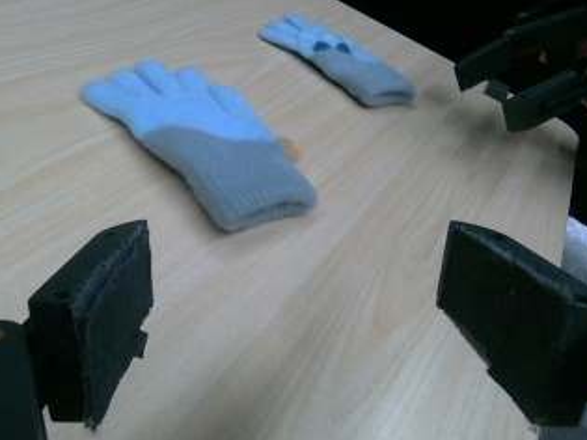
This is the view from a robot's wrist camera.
### Depth estimate for the spot at pixel (258, 144), please.
(a) 415 millimetres
(b) 207 millimetres
(c) 829 millimetres
b

### What's the depth of the spot at pixel (334, 316) in this frame?
(a) 642 millimetres
(b) 167 millimetres
(c) 85 millimetres
(d) 327 millimetres
b

### How far away does the spot at pixel (418, 332) sit from the point where this was shot?
(a) 40 millimetres
(b) 175 millimetres
(c) 84 millimetres
(d) 19 millimetres
b

### Quick one: depth of the spot at pixel (481, 207)?
(a) 120 millimetres
(b) 256 millimetres
(c) 1171 millimetres
(d) 548 millimetres
b

### Tell me the distance from the camera to the spot at pixel (164, 88).
(a) 222 millimetres
(b) 436 millimetres
a

### Give the depth of the spot at pixel (436, 178) relative to the camera.
(a) 396 millimetres
(b) 594 millimetres
(c) 263 millimetres
c

### For this image, determine the depth of the spot at pixel (287, 19).
(a) 190 millimetres
(b) 1214 millimetres
(c) 353 millimetres
(d) 654 millimetres
c

